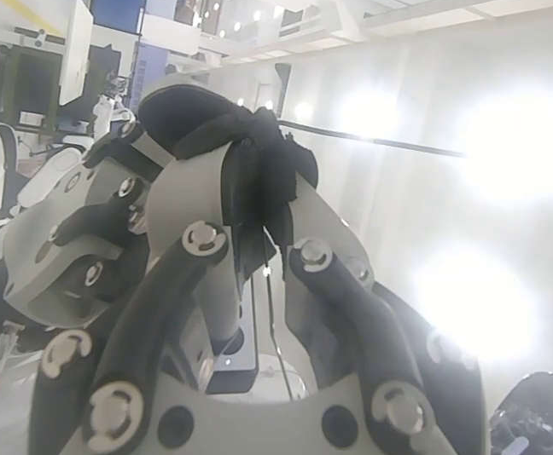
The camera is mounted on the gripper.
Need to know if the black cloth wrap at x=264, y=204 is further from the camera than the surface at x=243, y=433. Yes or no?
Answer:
yes
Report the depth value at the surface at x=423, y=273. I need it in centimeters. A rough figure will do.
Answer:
That's 522cm.
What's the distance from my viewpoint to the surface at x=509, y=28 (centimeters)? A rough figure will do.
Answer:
Maybe 425cm.
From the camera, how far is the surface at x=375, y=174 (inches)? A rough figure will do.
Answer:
Approximately 222in.
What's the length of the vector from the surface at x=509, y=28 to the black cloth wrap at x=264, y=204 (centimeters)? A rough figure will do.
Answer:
About 554cm apart.
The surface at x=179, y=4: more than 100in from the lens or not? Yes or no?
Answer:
yes
